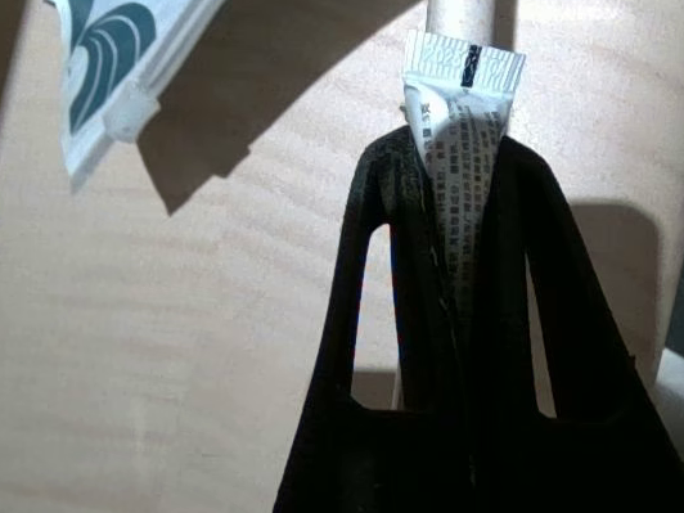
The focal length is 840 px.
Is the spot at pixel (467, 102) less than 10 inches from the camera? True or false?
true

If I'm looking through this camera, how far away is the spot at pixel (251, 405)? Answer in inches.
About 9.7 inches.

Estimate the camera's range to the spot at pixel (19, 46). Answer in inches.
Estimated at 10.1 inches.

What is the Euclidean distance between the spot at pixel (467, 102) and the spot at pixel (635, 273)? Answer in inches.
They're about 5.6 inches apart.

